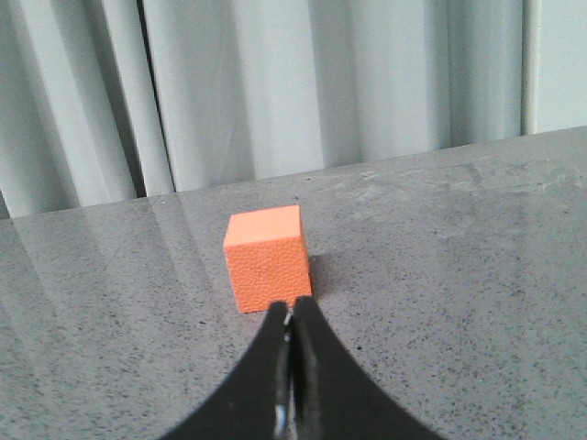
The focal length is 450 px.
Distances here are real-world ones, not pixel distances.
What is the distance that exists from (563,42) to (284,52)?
14.80 inches

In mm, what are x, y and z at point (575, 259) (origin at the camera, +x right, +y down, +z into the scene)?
(222, 39, 355)

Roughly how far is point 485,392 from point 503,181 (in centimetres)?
33.5

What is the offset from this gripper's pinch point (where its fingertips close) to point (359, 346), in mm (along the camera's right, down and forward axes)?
(43, 59, 184)

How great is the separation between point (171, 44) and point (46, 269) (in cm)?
31.8

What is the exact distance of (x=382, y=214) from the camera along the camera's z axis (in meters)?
0.49

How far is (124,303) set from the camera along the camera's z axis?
1.314 ft

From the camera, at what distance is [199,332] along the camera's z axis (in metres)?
0.34

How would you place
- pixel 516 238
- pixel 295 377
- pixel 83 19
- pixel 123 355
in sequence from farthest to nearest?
pixel 83 19 > pixel 516 238 > pixel 123 355 > pixel 295 377

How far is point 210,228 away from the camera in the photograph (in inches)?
20.93

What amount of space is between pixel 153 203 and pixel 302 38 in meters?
0.31

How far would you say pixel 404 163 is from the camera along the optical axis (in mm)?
640

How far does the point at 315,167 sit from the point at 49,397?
47.2 cm

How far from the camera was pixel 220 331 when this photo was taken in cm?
34.0

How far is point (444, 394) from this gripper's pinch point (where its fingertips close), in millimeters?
174

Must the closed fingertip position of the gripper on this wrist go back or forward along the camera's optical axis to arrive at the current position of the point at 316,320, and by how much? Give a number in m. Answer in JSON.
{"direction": "back", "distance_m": 0.019}

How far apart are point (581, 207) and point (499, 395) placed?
270 millimetres

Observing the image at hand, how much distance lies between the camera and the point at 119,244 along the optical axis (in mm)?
529

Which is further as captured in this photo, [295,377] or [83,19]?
[83,19]

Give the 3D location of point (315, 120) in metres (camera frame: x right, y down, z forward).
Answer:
(0.037, -0.129, 0.657)

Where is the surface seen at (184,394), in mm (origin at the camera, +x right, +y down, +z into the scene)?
(-66, 116, 285)

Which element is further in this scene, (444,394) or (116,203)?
(116,203)

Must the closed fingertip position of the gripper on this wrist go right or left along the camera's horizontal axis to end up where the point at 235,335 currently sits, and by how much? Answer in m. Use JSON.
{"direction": "left", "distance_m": 0.043}

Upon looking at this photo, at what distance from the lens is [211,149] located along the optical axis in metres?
0.68

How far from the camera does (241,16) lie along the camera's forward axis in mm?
608

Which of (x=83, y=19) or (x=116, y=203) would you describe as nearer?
(x=83, y=19)

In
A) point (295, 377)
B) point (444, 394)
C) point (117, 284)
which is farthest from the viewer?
point (117, 284)
